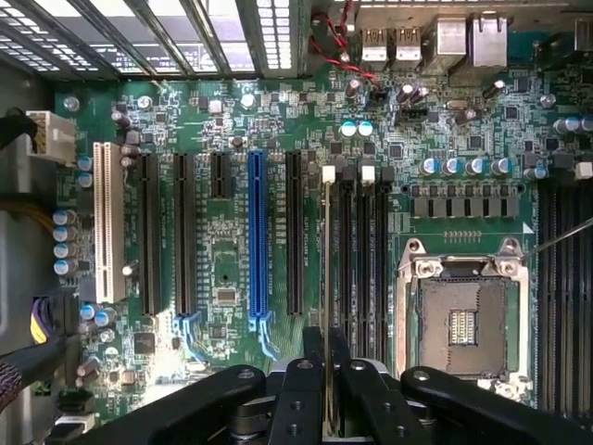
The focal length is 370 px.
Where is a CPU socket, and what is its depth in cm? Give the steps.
Location: (463, 325)
Edge pixels: (396, 310), (528, 310)
Size in pixels = 528 - 396 = 132 px
Real size: about 7.7 cm
Distance from the camera = focal length * real size / size in pixels = 370 * 7.7 / 132 = 21.6 cm
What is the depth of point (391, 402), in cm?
8.6
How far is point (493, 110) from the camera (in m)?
0.206
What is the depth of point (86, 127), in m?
0.205
